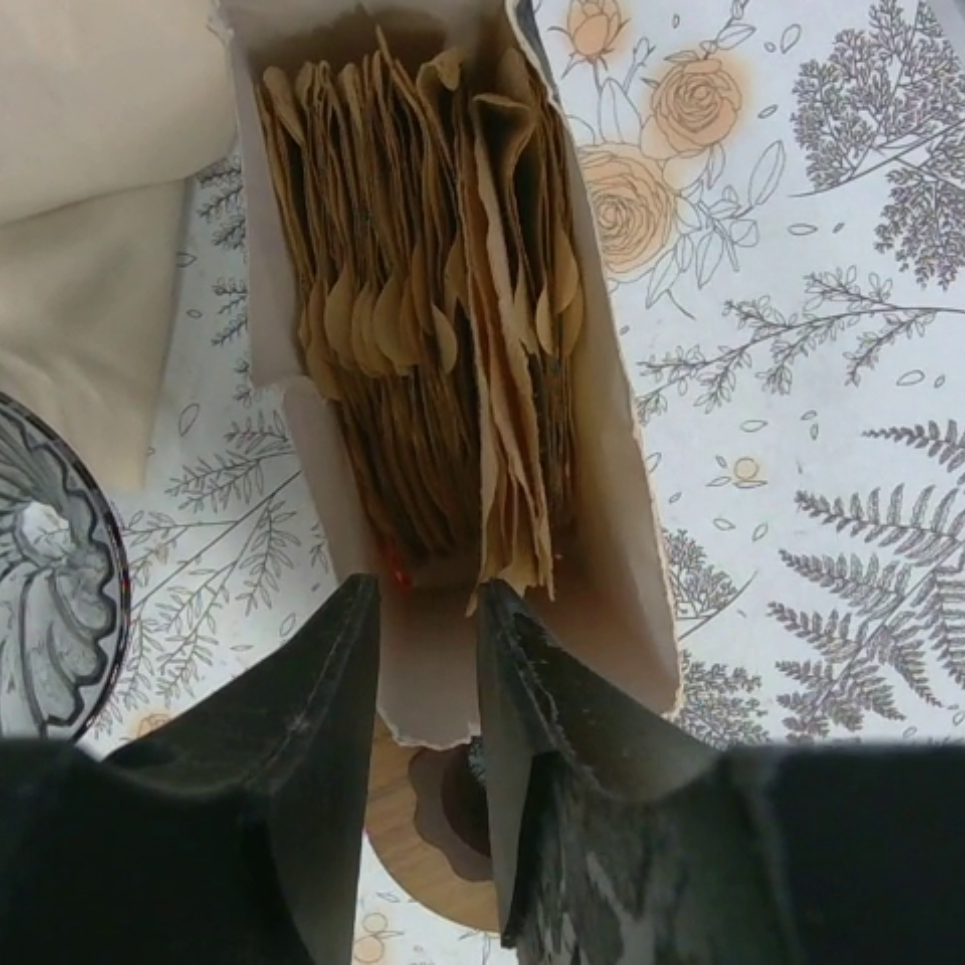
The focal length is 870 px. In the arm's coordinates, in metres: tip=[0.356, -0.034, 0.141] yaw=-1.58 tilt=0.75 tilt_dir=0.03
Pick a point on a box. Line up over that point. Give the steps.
Box: at (608, 614)
Going straight down, the gripper lands at: (434, 555)
Offset right in the picture: about 0.035 m
Offset up in the picture: about -0.010 m
Picture right, in the arm's axes = (cos(yaw), sin(yaw)) = (cos(-1.58), sin(-1.58)) = (-0.009, -1.000)
Picture up, in the arm's axes = (-sin(yaw), cos(yaw)) = (1.000, -0.009)
Move = offset right * picture right + offset up * picture up = 0.035 * (-0.009, -1.000) + (-0.010) * (1.000, -0.009) = (-0.010, -0.035) m
Goal = tip + move = (0.356, -0.034) + (-0.010, -0.035) = (0.346, -0.069) m
Distance to move = sqrt((-0.010)^2 + (-0.035)^2) = 0.036 m
Lined up before moving (within 0.02 m)? 0.036 >= 0.02, so no
